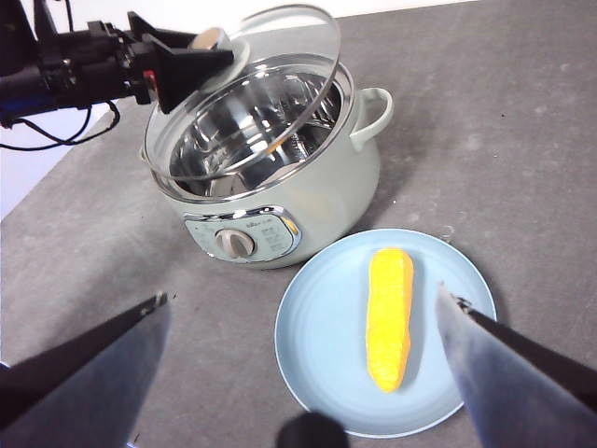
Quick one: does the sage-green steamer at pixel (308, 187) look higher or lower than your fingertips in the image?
Higher
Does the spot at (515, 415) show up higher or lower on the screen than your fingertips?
Lower
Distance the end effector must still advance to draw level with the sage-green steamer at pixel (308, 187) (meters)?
Roughly 0.273 m
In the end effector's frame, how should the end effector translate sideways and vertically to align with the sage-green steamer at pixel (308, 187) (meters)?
Right: 0.002 m, then down: 0.038 m
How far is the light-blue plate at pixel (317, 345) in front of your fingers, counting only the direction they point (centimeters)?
Roughly 23.1 cm
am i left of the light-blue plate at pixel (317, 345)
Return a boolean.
True
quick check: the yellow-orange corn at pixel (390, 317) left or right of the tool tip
Right
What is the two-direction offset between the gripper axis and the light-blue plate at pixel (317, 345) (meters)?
Right: 0.011 m, then down: 0.185 m
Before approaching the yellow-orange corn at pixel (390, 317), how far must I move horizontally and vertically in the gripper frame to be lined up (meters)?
Right: 0.072 m, then down: 0.135 m
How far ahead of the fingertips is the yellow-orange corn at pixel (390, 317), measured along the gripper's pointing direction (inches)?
Roughly 8.0 in
